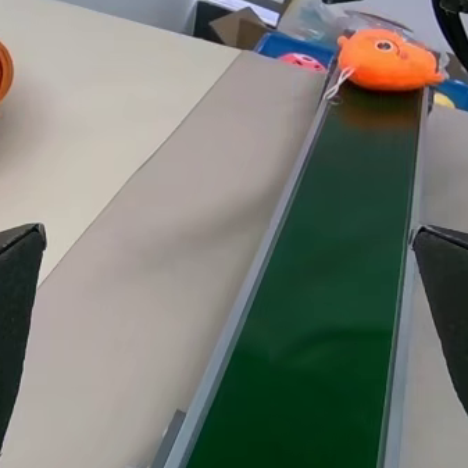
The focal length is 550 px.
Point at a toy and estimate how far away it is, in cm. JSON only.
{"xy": [383, 60], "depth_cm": 49.5}
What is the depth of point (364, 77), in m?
0.501
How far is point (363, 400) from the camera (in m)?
0.250
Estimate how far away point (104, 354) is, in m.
0.329
